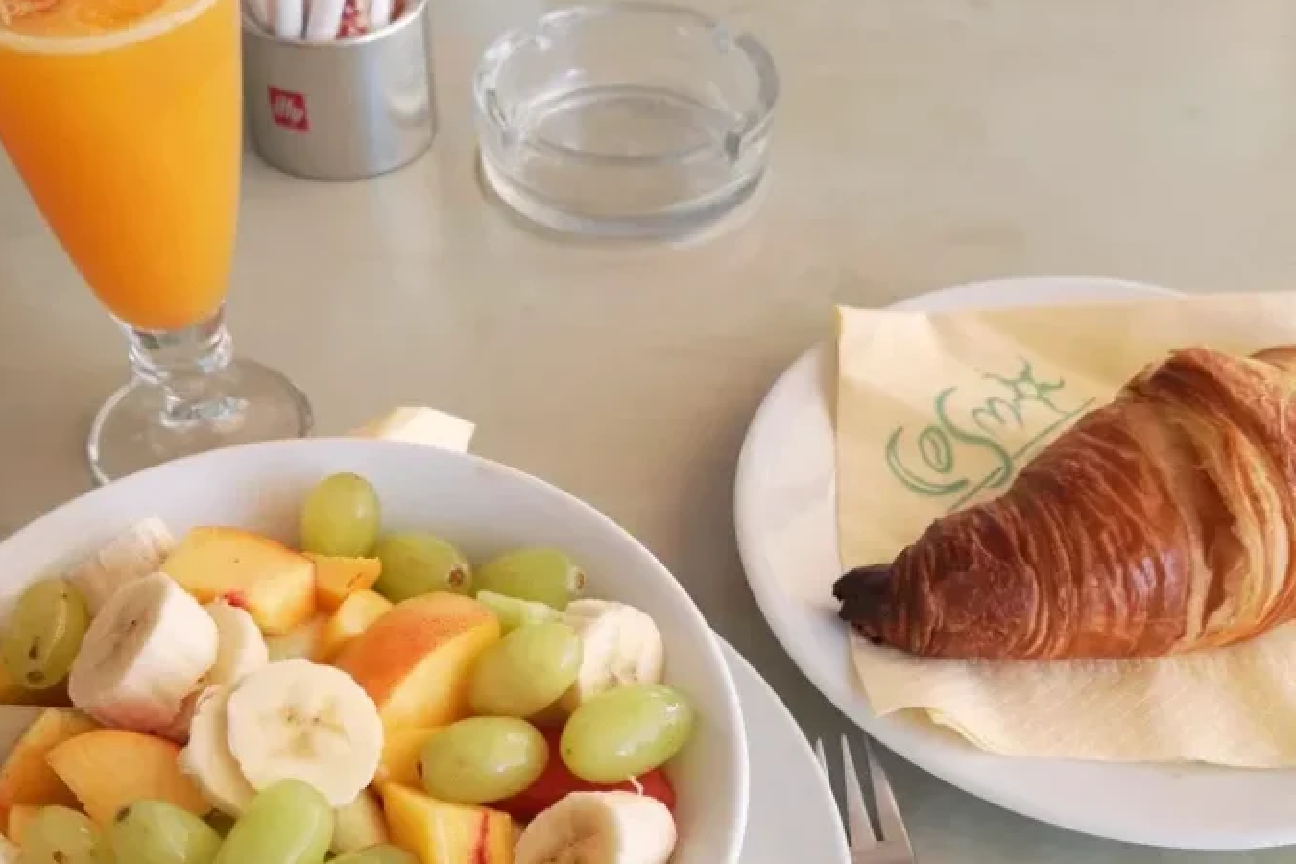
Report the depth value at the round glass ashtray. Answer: 0.836m.
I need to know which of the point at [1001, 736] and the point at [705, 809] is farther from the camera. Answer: The point at [1001, 736].
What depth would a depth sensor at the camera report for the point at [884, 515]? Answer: 0.646m.
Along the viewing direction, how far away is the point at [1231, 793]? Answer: 0.568m.
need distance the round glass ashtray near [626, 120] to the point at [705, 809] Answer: 0.407m.
